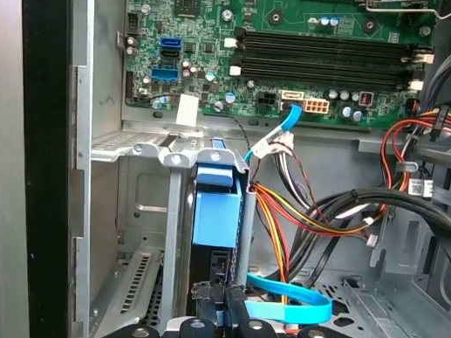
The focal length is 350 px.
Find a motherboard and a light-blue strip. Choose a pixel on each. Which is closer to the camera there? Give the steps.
Motherboard: at (256, 37), depth ≈ 27.6 cm
Light-blue strip: at (317, 313), depth ≈ 17.5 cm
Comparison: 17.5 < 27.6
Closer to the camera: light-blue strip
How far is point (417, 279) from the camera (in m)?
0.27
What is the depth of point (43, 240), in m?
0.15
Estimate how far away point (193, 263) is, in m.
0.17
